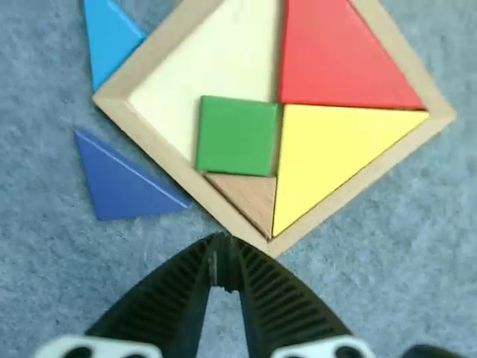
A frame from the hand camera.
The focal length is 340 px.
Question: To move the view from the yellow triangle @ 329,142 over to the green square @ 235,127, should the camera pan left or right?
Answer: left

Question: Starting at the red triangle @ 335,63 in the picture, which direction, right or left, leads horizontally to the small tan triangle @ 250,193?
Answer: left

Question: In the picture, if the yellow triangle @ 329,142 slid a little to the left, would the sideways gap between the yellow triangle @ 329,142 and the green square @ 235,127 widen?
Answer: no

